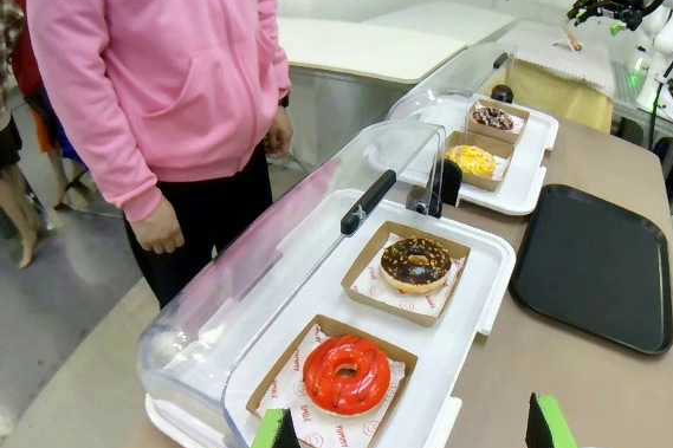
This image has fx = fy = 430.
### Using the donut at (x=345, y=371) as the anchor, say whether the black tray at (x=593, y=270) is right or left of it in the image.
right

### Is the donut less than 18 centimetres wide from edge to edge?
yes

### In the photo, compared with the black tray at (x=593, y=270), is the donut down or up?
down

